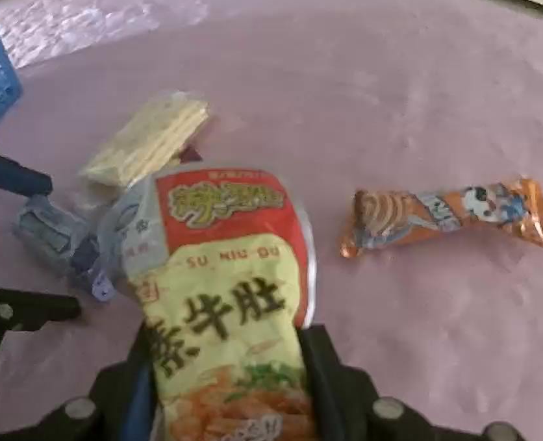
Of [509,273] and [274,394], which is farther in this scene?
[509,273]

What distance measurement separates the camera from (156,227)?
12.0cm

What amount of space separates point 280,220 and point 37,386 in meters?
0.14

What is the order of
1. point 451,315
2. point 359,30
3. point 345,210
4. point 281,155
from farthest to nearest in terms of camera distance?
point 359,30
point 281,155
point 345,210
point 451,315

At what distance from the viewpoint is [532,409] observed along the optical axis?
12.8 cm

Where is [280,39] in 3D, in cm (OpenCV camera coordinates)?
(0.9, -13.8, 28.2)

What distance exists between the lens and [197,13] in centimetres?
32.2

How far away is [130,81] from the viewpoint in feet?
0.90

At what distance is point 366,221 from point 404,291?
0.04 metres

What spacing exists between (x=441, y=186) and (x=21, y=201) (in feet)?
0.82

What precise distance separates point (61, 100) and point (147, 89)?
0.08m

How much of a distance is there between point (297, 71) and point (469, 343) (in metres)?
0.20

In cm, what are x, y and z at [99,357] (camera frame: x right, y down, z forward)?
(-7.7, 6.3, 16.1)

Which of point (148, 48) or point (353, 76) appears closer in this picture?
point (353, 76)

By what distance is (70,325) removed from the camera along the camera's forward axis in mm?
171

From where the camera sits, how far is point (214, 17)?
314mm

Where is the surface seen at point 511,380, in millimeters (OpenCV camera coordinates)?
(104, 66, 137)

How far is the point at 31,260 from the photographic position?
0.636 ft

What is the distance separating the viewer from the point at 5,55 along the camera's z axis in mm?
257

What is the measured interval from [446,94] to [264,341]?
8.31 inches

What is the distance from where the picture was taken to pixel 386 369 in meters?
0.15

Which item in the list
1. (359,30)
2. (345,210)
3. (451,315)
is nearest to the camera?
(451,315)

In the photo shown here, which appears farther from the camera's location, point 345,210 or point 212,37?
point 212,37
